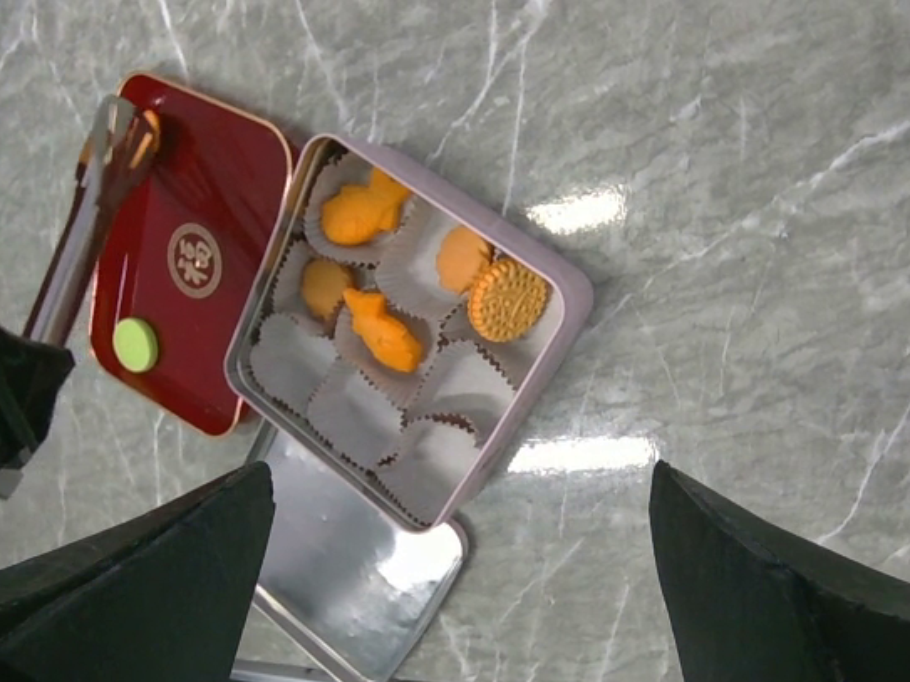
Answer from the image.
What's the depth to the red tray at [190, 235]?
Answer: 498 millimeters
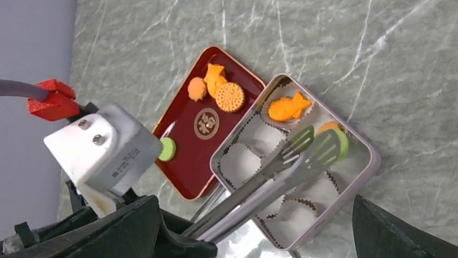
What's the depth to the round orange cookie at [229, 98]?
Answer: 549 millimeters
